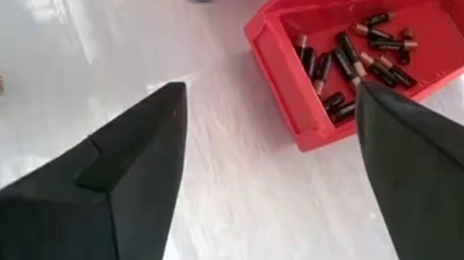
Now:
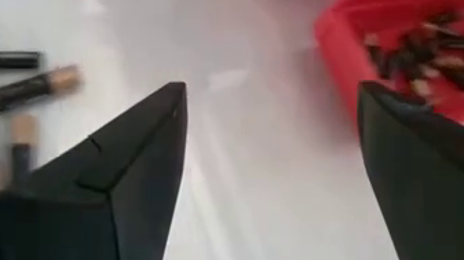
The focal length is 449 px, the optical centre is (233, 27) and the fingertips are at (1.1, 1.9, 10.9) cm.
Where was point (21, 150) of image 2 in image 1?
out of view
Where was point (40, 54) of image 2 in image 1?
out of view
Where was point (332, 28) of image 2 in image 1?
[265, 30]
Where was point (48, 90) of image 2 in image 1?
out of view
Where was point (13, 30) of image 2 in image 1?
out of view
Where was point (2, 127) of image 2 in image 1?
out of view
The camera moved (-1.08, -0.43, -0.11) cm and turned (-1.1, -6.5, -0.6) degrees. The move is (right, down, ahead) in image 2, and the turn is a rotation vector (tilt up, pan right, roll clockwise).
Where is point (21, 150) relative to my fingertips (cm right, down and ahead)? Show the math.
Match in image 1: out of view, so can't triangulate
Depth by eye ≈ 23.4 cm
Right of the camera ≈ -11.2 cm
Down from the camera ≈ 6.5 cm
From the fingertips = (right, down, depth) − fingertips = (-11.2, 6.5, 23.4) − (1.1, 1.9, 10.9) = (-12.3, 4.6, 12.5) cm
Would the fingertips close on that exact spot? no
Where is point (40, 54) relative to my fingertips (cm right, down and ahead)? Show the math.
Match in image 1: out of view, so can't triangulate
Depth by eye ≈ 26.5 cm
Right of the camera = (x − centre x) × depth ÷ focal length = (40 − 233) × 26.5 ÷ 449 = -11.4 cm
Down from the camera = (y − centre y) × depth ÷ focal length = (54 − 27) × 26.5 ÷ 449 = 1.6 cm
From the fingertips = (right, down, depth) − fingertips = (-11.4, 1.6, 26.5) − (1.1, 1.9, 10.9) = (-12.5, -0.3, 15.6) cm
Would the fingertips close on that exact spot? no
